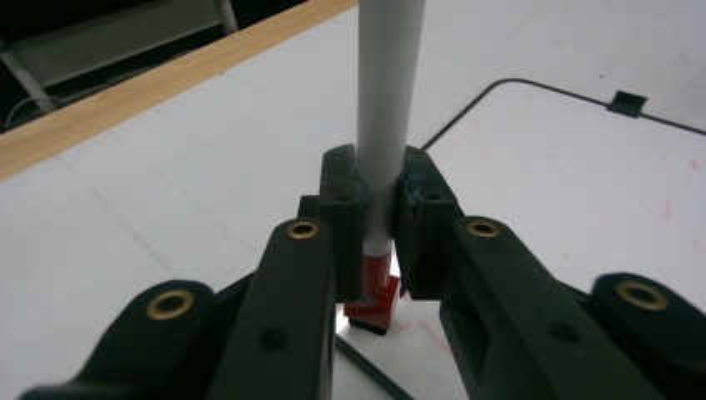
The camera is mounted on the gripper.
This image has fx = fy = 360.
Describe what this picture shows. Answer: A dark two-jawed gripper is closed around an upright whitish rod with a red lower part, over a white surface with a thin black cable lying on it.
Need to know the nearer one: the point at 383,109 or the spot at 663,270. Answer: point at 383,109
Compared with the spot at 280,277, is the spot at 442,302 farther from the camera? Answer yes or no. Answer: Yes
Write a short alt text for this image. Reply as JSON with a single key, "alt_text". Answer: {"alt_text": "Dark gripper jaws holding a pale rod with a red end above a white surface"}
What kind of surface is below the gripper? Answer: It is a white surface with faint lines and some reddish marks, with a wooden strip along one edge.
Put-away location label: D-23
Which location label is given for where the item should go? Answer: Location D-23
